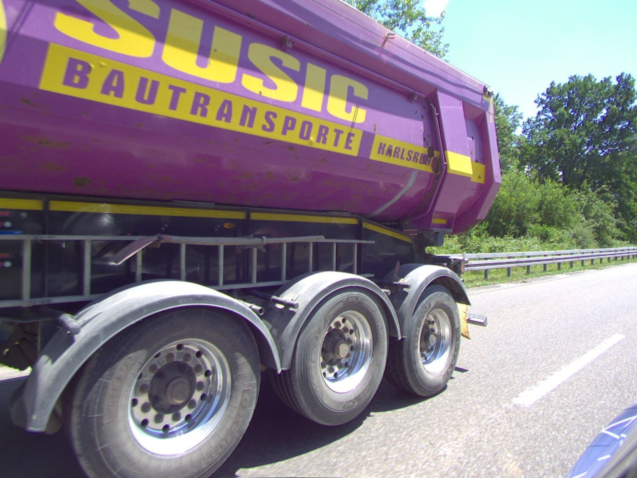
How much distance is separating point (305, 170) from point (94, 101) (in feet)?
4.86

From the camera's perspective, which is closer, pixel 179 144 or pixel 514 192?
pixel 179 144

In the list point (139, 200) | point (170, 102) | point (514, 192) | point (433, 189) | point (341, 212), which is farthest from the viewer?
point (514, 192)

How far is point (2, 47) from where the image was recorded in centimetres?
153

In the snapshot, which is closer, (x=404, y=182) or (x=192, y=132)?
(x=192, y=132)

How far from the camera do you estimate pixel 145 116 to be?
6.50ft

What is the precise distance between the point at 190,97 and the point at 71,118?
0.61 meters

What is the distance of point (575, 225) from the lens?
33006 millimetres

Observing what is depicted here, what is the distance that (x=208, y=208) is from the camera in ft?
8.66

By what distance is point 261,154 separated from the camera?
8.49 feet

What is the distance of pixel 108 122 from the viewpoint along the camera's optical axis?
1.88 m

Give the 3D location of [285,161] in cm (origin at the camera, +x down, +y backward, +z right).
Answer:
(-52, -274, -23)

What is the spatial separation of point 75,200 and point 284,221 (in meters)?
1.50

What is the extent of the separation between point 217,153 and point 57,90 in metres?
0.90

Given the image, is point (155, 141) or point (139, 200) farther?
point (139, 200)

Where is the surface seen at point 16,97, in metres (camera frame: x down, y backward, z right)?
(-0.58, -1.61, -1.29)

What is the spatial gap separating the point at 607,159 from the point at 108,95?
2468 inches

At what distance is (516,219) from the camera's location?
1266 inches

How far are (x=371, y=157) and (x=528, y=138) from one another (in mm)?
65274

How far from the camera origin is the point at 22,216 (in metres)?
1.82

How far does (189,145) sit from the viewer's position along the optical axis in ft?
7.42

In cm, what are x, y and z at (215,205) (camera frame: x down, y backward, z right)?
(-22, -270, -72)

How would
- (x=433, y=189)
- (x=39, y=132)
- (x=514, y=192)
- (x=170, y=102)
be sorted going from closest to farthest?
1. (x=39, y=132)
2. (x=170, y=102)
3. (x=433, y=189)
4. (x=514, y=192)
